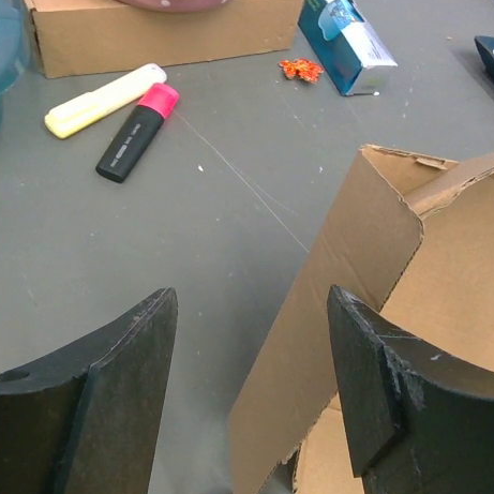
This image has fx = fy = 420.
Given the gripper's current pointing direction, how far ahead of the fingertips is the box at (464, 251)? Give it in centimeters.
Estimated 5.7 cm.

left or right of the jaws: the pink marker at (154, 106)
The pink marker at (154, 106)? left.

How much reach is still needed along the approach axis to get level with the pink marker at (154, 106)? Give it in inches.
Something like 9.3 in.

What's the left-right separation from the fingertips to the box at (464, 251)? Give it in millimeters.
Something like 112 mm right.

